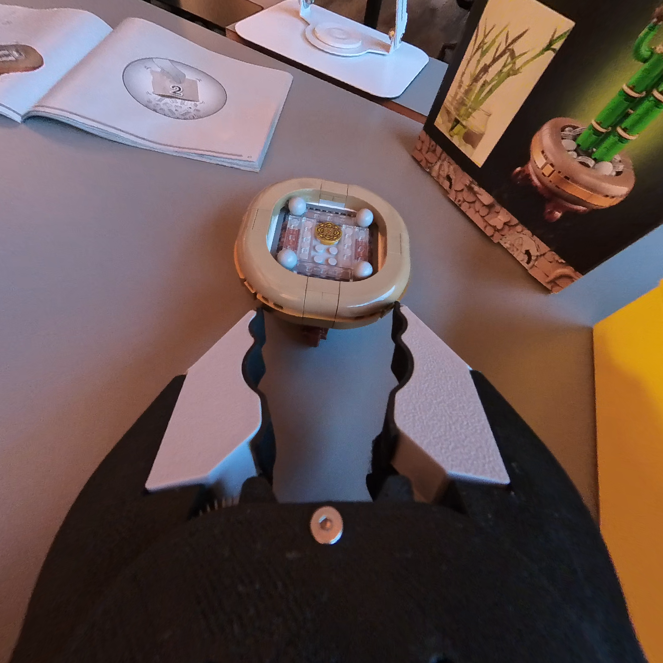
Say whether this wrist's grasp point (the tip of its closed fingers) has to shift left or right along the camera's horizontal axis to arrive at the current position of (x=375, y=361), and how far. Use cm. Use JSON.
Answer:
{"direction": "right", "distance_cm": 3.0}

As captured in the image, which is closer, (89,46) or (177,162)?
(177,162)

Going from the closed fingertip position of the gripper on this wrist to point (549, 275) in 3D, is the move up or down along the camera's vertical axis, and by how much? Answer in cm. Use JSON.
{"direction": "up", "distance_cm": 3.2}

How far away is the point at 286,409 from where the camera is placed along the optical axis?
0.523 ft

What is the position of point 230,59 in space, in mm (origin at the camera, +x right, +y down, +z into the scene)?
(-113, -306, 313)

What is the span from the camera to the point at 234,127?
0.862 feet

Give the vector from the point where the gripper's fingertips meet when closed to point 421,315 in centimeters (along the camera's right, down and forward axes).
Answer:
(6.7, 0.2, 4.9)

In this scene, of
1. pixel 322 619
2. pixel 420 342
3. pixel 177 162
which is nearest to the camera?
pixel 322 619

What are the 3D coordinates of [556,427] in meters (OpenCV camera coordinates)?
(0.145, 0.062, 0.179)

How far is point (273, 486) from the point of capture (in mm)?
142

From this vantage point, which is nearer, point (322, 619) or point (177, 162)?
point (322, 619)

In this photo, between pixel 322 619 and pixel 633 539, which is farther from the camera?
pixel 633 539

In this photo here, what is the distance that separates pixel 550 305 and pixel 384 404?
0.168m

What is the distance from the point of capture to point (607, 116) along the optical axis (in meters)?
0.161

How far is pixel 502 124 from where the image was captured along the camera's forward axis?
20.6 centimetres

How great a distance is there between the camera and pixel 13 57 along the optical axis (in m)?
0.250

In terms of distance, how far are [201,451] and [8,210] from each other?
9.89 inches

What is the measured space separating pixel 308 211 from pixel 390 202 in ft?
0.384

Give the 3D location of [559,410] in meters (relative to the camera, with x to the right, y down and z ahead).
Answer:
(0.151, 0.053, 0.184)

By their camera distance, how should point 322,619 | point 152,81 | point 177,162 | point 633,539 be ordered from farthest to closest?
point 152,81 > point 177,162 > point 633,539 > point 322,619

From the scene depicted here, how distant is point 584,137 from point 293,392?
23.8 centimetres

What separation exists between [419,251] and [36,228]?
274mm

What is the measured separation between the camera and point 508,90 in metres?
0.195

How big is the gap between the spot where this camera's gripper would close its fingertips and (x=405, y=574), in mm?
121

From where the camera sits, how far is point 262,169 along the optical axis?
0.245 meters

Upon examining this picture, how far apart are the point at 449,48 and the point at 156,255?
112.58 inches

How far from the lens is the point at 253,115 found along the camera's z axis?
27.6 cm
